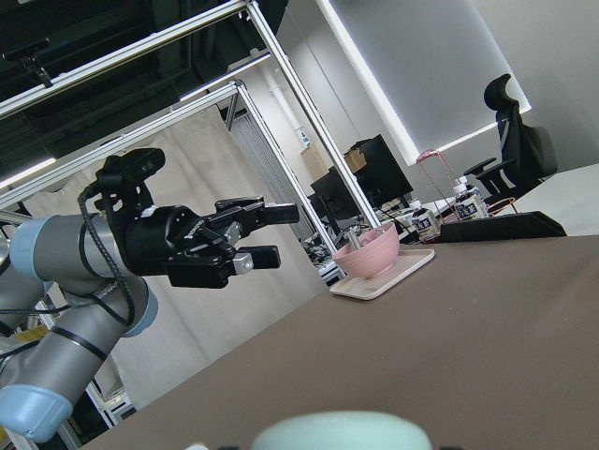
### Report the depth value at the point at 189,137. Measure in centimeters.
190.5 cm

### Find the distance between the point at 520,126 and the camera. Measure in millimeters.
2624 mm

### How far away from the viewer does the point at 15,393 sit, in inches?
17.2 in

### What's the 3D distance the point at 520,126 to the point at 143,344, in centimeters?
241.4 cm

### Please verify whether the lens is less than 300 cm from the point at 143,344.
yep

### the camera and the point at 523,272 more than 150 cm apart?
nope

